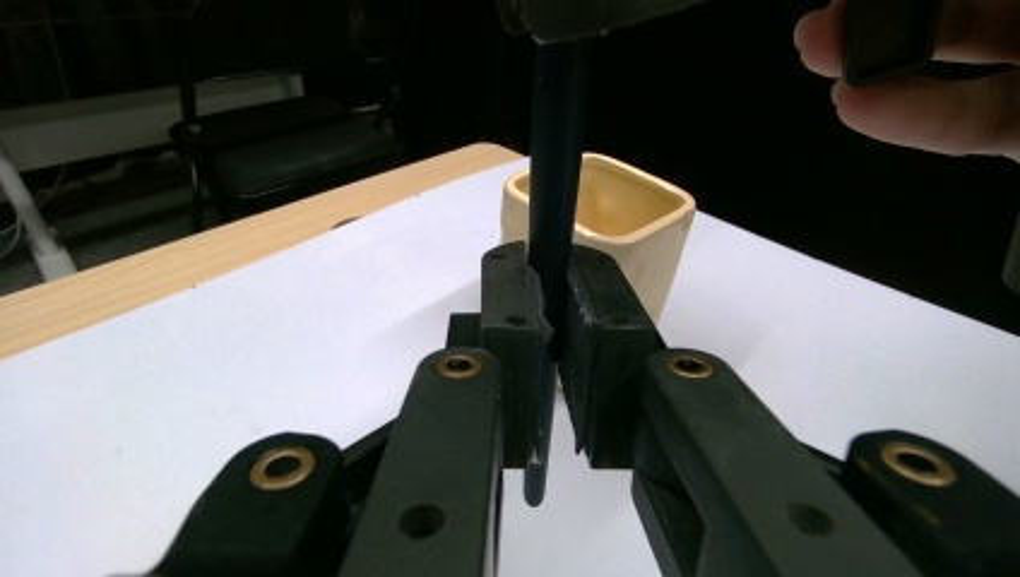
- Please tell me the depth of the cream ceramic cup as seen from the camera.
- 12.1 in.
